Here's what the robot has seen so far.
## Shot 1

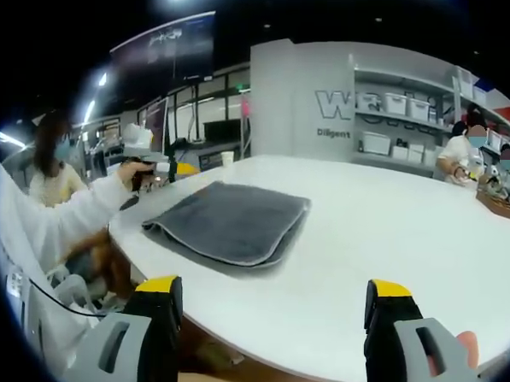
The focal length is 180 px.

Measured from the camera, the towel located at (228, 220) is 40 cm away.
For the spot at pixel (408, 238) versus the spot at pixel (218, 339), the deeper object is the spot at pixel (408, 238).
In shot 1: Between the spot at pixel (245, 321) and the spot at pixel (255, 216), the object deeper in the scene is the spot at pixel (255, 216).
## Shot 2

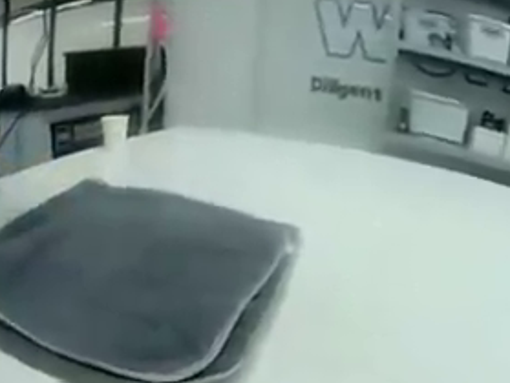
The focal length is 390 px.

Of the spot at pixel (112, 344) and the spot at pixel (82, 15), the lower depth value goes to the spot at pixel (112, 344).
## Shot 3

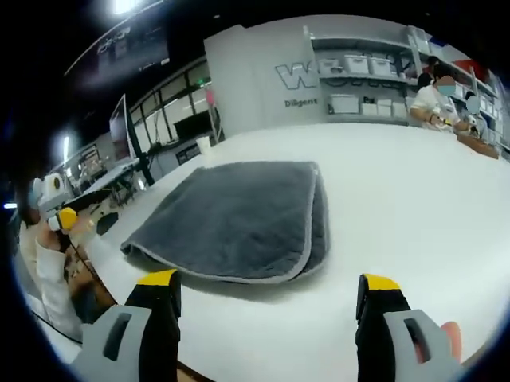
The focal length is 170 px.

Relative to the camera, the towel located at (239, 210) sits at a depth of 26 cm.
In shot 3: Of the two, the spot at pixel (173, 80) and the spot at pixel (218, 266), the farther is the spot at pixel (173, 80).
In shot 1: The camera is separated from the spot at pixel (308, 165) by 101 cm.
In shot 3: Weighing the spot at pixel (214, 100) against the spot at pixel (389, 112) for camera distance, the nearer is the spot at pixel (389, 112).
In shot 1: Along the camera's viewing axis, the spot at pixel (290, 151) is 286 cm out.
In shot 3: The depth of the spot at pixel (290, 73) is 209 cm.
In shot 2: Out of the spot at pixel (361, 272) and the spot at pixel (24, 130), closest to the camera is the spot at pixel (361, 272).
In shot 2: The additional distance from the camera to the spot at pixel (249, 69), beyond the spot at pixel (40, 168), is 205 cm.
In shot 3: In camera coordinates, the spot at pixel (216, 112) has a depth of 243 cm.
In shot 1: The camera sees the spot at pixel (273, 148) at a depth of 294 cm.
